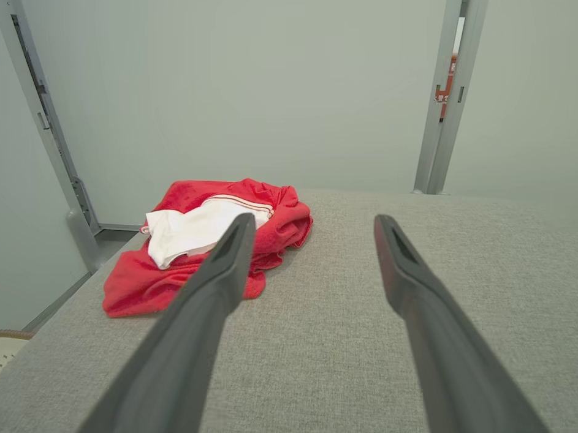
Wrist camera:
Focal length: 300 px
> Camera distance of the surface at (170, 169)? In millimeters, please.
From the lens, the surface at (170, 169) is about 838mm away.
> I need the actual distance from the surface at (122, 306) to the surface at (437, 61), not the on-screen one. In millimeters, please.
Measured in 3D, the distance from the surface at (122, 306) to the surface at (437, 61) is 720mm.
> what is distance of the surface at (285, 176) to the camera
In millimeters, please.
Seen from the camera, the surface at (285, 176) lies at a depth of 801mm.
> Distance from camera to the surface at (374, 69) minus distance to the surface at (195, 322): what is it? In millimeters, please.
How much farther the surface at (374, 69) is than the surface at (195, 322) from the camera: 577mm.
> Now determine: the surface at (122, 306) or the surface at (437, 61), which is farther from the camera?
Seen from the camera, of the surface at (122, 306) and the surface at (437, 61) the further one is the surface at (437, 61).
